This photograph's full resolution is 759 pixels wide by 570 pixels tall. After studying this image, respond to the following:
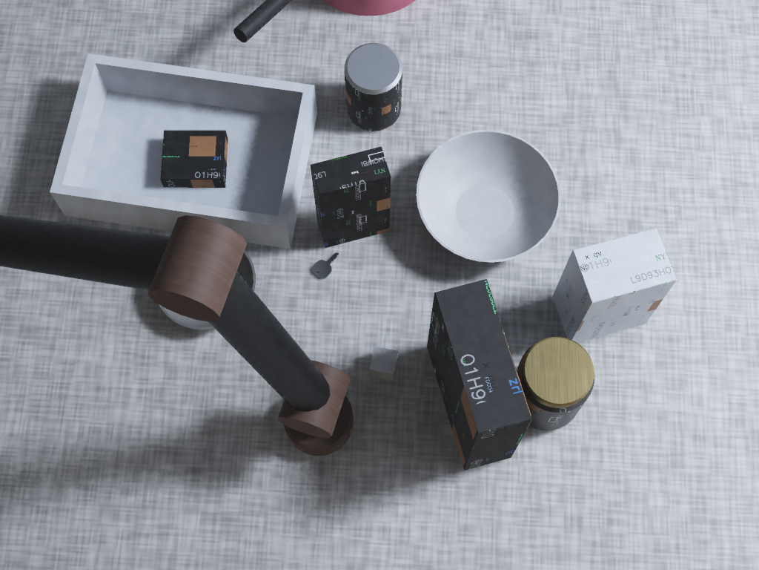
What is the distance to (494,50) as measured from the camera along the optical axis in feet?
5.276

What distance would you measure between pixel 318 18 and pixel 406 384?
0.539m

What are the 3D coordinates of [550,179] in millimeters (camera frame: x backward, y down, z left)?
(-1489, -135, -218)

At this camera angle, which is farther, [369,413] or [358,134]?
[358,134]

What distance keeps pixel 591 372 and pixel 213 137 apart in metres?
0.581

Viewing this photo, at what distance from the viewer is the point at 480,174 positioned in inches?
60.49

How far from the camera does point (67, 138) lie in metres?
1.479

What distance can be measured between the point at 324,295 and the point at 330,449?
0.675 feet

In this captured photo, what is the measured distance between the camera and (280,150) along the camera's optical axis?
61.15 inches

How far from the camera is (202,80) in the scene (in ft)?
4.965

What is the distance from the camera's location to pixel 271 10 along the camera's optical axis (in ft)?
4.840

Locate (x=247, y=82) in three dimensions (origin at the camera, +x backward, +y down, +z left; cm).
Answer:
(-150.6, -26.1, 17.0)

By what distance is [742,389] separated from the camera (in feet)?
4.750

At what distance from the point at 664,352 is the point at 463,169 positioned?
34.8cm

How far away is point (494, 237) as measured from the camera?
151.1cm

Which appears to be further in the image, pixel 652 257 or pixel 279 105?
pixel 279 105

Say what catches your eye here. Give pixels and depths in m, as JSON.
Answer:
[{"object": "can", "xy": [373, 86], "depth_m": 1.465}]

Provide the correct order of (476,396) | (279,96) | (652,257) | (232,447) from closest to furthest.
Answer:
(476,396) → (652,257) → (232,447) → (279,96)
